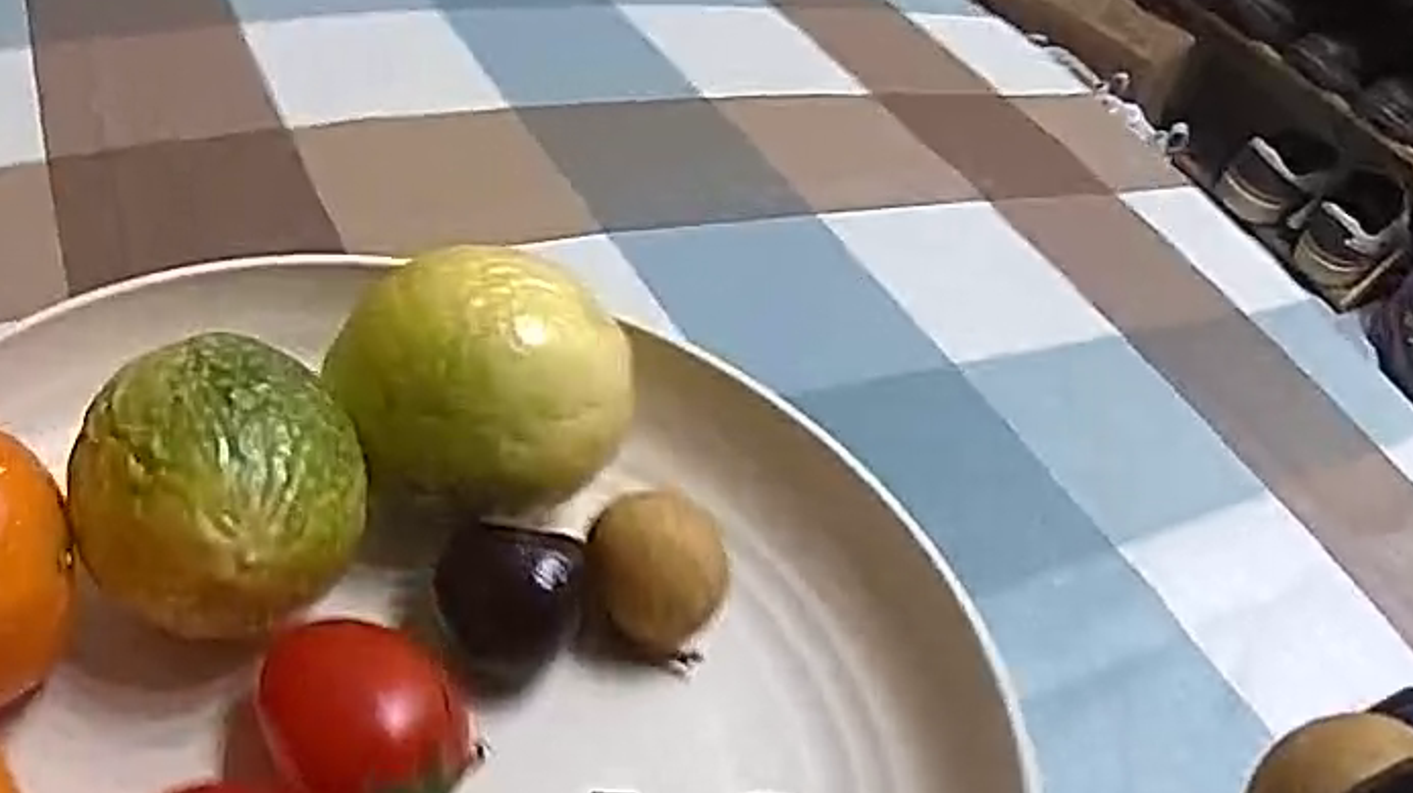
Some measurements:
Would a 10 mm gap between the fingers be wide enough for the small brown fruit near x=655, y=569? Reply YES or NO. NO.
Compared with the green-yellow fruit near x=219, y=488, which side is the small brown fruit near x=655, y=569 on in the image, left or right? Right.
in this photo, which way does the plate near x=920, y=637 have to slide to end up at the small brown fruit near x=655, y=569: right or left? Left.
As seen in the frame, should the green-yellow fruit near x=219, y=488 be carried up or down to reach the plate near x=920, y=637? Down.
